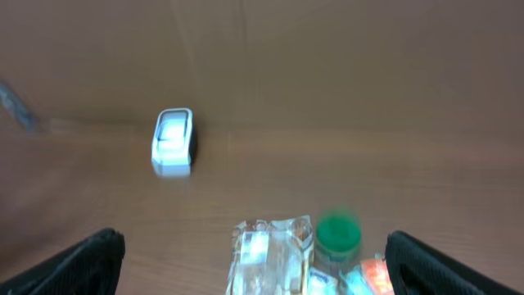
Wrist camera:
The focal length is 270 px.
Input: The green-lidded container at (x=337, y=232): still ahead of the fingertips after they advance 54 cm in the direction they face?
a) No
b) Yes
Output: a)
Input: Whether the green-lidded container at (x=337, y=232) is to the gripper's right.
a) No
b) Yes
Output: b)
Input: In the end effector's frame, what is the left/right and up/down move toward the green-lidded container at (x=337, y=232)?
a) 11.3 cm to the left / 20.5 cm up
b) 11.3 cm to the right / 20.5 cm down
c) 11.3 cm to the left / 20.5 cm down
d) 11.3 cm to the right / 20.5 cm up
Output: b)
